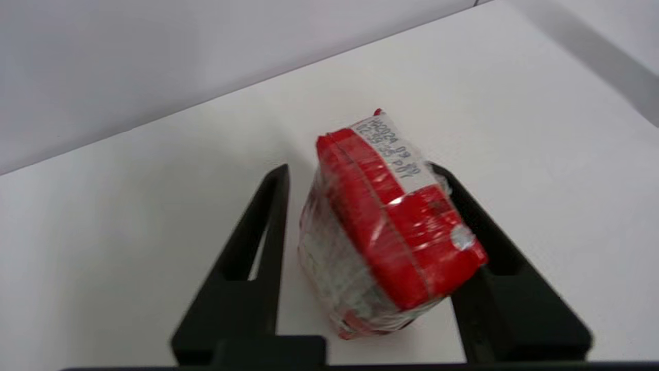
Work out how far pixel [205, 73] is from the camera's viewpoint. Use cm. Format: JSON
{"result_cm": 20.3}
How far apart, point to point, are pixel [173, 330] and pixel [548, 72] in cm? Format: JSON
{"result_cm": 29.0}
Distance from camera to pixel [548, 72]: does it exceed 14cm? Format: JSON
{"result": true}
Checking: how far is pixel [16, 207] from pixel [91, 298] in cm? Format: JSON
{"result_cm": 6.8}
